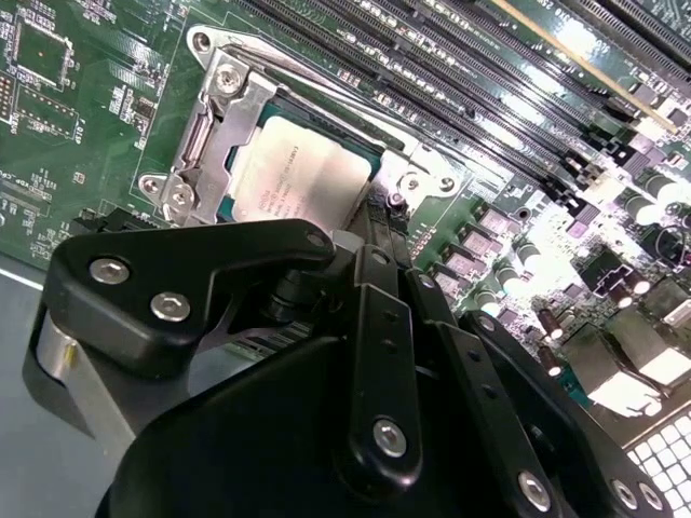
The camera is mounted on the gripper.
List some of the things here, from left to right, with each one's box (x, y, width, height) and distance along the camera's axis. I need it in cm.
1. green motherboard: [0, 0, 691, 355]; 14.0 cm
2. metal CPU socket bracket: [138, 26, 324, 201]; 13.4 cm
3. black RAM slot: [236, 0, 312, 187]; 12.8 cm
4. cylindrical capacitor: [474, 290, 27, 27]; 17.4 cm
5. cylindrical capacitor: [496, 267, 28, 28]; 16.6 cm
6. cylindrical capacitor: [516, 243, 26, 30]; 16.1 cm
7. cylindrical capacitor: [537, 309, 27, 31]; 17.9 cm
8. cylindrical capacitor: [538, 345, 25, 32]; 18.9 cm
9. black RAM slot: [563, 0, 128, 95]; 12.3 cm
10. cylindrical capacitor: [609, 284, 24, 25]; 16.4 cm
11. cylindrical capacitor: [624, 270, 27, 25]; 16.0 cm
12. cylindrical capacitor: [625, 195, 37, 31]; 14.9 cm
13. cylindrical capacitor: [645, 174, 35, 32]; 14.5 cm

